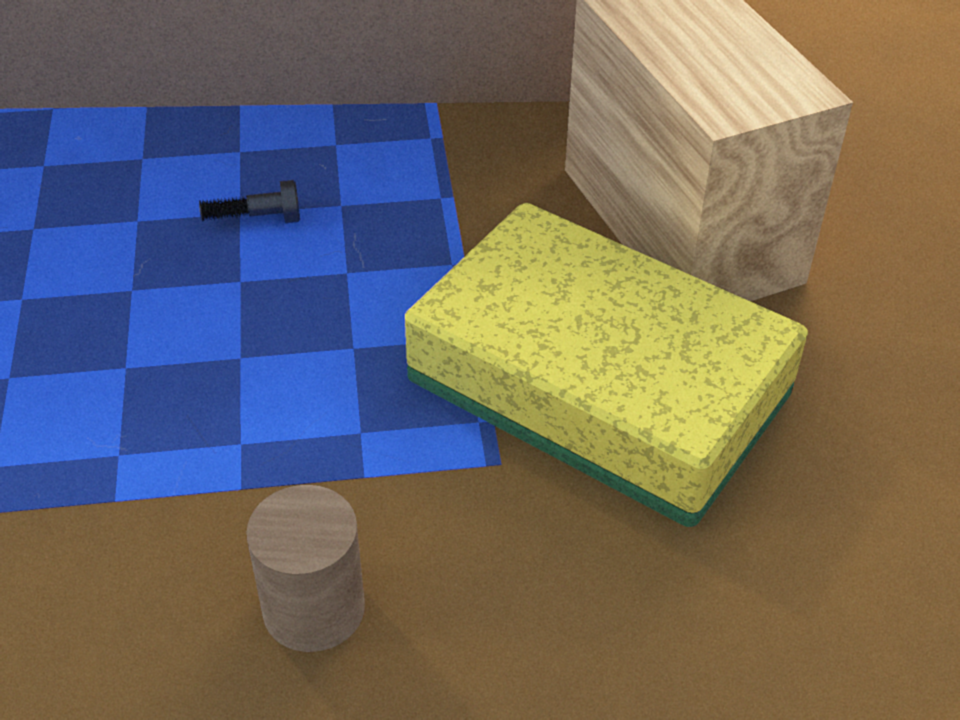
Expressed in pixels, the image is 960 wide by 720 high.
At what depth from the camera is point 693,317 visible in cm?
39.6

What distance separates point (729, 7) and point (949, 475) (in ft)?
0.55

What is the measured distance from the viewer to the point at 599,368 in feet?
1.25

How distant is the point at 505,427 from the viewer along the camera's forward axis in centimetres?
40.1

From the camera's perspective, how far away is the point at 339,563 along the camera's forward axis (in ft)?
1.08

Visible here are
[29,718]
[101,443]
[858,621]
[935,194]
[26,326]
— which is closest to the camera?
[29,718]

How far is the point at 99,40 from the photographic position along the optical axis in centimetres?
49.7

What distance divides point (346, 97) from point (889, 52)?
229 mm

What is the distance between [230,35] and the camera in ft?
1.63

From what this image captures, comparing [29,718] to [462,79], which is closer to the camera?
[29,718]

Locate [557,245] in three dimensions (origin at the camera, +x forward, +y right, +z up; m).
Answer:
(0.419, 0.025, 0.037)

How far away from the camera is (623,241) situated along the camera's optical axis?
463mm

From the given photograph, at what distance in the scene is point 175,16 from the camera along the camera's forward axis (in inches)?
19.31

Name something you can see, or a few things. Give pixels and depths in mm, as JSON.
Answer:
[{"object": "sponge", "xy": [605, 359], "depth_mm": 384}, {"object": "block", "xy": [703, 139], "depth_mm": 389}]

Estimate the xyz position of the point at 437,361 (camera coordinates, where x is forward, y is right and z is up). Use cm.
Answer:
(40.1, -1.3, 0.0)

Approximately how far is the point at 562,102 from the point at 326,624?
0.855 ft

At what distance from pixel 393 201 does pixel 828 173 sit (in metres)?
0.16
